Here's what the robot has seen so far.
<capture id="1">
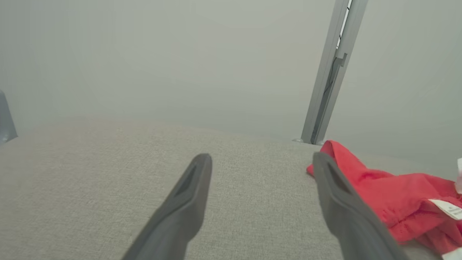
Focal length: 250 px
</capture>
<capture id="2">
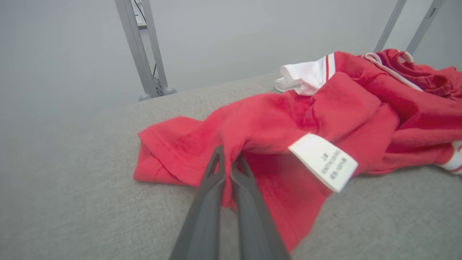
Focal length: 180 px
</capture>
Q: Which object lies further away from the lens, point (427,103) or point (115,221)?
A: Point (427,103)
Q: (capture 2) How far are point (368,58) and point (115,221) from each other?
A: ~34.5 cm
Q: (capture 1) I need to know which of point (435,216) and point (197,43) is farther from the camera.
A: Point (197,43)
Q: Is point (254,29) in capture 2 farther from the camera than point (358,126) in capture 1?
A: No
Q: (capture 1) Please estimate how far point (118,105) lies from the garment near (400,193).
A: ~73.2 cm
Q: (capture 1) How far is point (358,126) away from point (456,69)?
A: ~28.0 cm
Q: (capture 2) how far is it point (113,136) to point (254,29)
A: ~51.9 cm
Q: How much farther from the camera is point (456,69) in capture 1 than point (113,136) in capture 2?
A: 38.1 cm
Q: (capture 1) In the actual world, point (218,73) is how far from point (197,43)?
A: ~8.8 cm
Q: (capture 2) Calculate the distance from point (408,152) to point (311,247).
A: ~12.0 cm
